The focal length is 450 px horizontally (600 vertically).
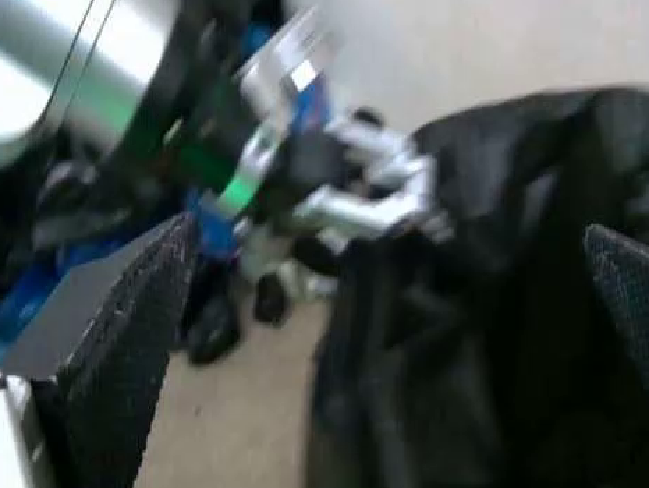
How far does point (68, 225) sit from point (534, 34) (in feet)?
2.009

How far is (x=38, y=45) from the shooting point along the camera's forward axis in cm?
16.6

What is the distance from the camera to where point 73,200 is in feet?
1.908

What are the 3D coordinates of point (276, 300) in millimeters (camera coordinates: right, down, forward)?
(-69, 59, 645)

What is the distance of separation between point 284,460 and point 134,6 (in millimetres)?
421

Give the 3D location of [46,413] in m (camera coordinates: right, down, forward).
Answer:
(-0.041, 0.019, 0.067)

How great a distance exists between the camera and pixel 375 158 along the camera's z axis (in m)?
0.229

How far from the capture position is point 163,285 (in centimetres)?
9.9

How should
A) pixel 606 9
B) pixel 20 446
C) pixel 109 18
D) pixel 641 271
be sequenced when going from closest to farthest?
pixel 20 446
pixel 641 271
pixel 109 18
pixel 606 9

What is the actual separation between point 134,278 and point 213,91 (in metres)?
0.125

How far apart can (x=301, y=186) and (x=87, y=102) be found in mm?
95

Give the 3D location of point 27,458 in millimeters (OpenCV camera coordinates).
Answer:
(-39, 21, 60)

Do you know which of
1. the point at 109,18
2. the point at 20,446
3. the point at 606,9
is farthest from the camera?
the point at 606,9

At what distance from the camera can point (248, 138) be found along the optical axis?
214 millimetres

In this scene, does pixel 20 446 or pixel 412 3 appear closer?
pixel 20 446

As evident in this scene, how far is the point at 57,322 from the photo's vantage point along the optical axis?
0.077 metres

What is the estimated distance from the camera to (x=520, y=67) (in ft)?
1.847

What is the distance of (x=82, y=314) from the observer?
0.078 m

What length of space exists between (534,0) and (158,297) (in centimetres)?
55.3

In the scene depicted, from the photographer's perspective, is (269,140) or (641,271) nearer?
(641,271)

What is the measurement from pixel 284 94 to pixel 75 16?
0.331 feet

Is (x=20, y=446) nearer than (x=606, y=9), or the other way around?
(x=20, y=446)

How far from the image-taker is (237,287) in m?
0.657
